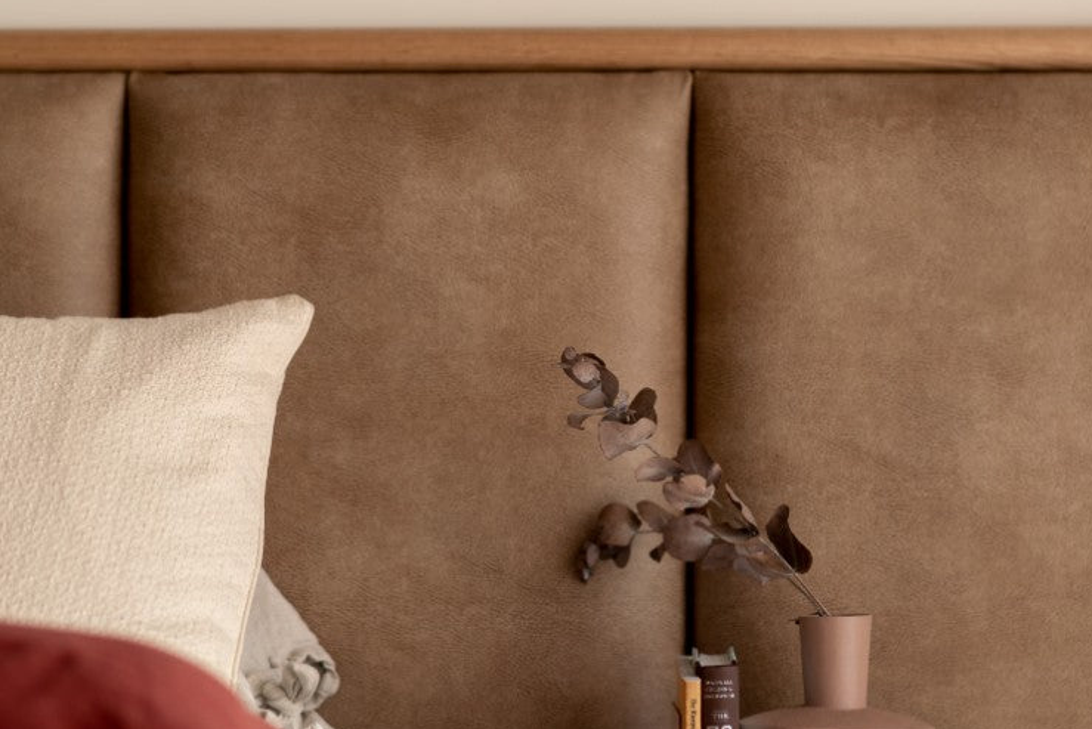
> what depth is the dried eucalyptus stem at (678, 494) at
Measure in meters.
1.90 metres
> For this image, determine the depth of the spot at (662, 169). Measure in meters.
2.07 metres
> is the camera less than 5 metres away from the spot at (813, 62)
Yes
